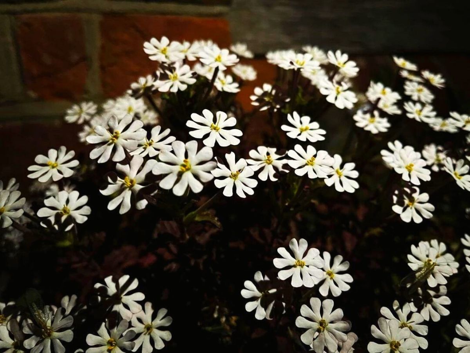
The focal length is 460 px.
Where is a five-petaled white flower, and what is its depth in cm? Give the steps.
Location: (185, 167)
Edges: (154, 173), (211, 158)
Size in the image = √((211 - 154)² + (173 - 158)²) = 59 px
Actual size ≈ 2.7 cm
Depth = focal length × actual size / size in the image = 460 × 2.7 / 59 = 21.1 cm
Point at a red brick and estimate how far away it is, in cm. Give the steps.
Location: (141, 31)
Edges: (100, 60), (223, 19)
Size in the image = √((223 - 100)² + (60 - 19)²) = 130 px
Actual size ≈ 10.1 cm
Depth = focal length × actual size / size in the image = 460 × 10.1 / 130 = 35.7 cm
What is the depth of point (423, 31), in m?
0.405
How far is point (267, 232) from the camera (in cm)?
26.0
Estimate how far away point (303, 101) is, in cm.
27.5
